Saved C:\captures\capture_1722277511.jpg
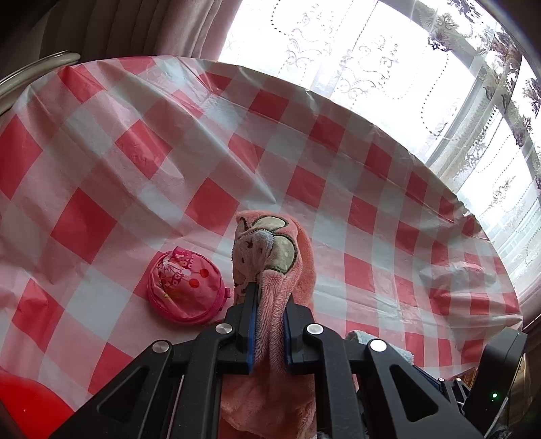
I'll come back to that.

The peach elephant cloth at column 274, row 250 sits 11 cm from the camera.
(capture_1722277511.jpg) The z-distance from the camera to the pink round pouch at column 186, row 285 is 16 cm.
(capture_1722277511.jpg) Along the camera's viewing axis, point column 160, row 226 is 20 cm out.
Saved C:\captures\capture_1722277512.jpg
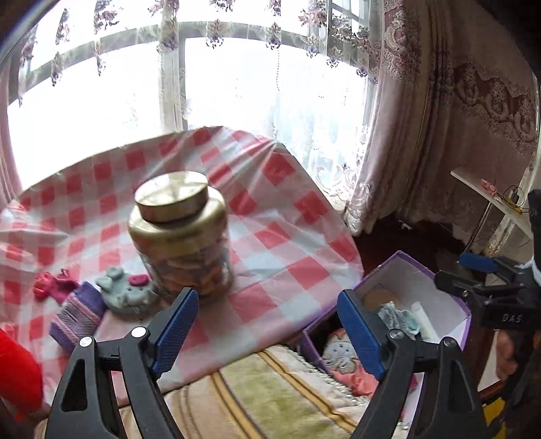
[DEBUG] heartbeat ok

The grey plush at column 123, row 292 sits 26 cm from the camera.
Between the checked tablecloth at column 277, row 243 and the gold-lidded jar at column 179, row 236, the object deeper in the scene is the checked tablecloth.
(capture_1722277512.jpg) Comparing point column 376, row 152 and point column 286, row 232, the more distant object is point column 376, row 152.
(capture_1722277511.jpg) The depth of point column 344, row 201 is 33 cm.
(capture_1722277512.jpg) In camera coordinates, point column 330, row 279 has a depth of 34 cm.
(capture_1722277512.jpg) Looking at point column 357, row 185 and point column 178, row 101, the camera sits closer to point column 178, row 101.
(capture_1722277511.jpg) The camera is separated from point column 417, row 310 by 27 cm.
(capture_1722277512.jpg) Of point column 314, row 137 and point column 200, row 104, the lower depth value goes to point column 200, row 104.
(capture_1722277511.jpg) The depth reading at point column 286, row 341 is 7 cm.
